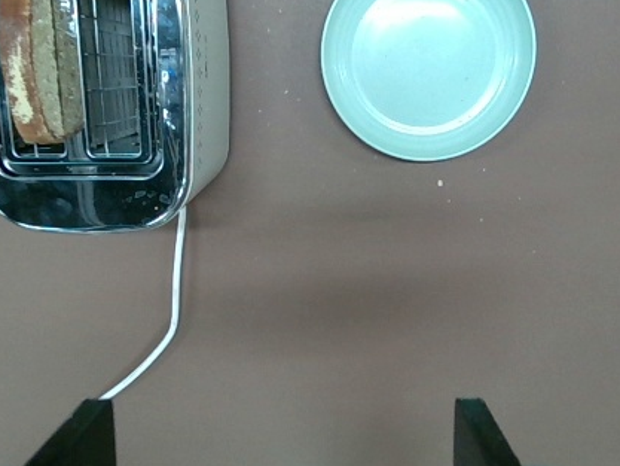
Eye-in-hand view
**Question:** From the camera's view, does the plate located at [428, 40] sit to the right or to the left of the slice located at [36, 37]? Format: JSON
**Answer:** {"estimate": "right"}

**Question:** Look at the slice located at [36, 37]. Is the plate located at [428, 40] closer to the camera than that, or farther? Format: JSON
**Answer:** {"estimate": "farther"}

